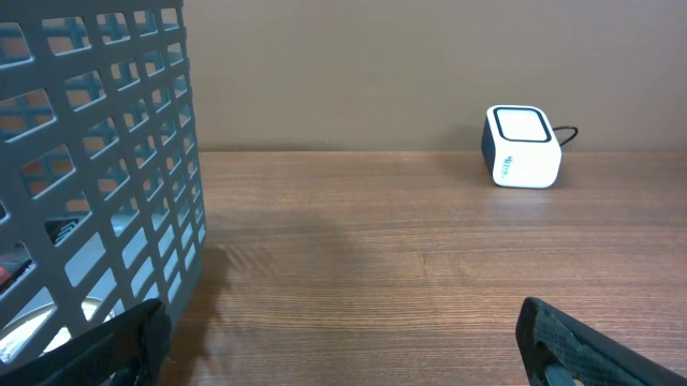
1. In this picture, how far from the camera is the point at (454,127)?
Around 61.8 cm.
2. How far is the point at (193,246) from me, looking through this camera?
33.0 cm or so.
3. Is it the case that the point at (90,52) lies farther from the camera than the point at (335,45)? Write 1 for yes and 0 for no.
0
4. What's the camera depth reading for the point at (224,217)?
Looks like 45.1 cm.
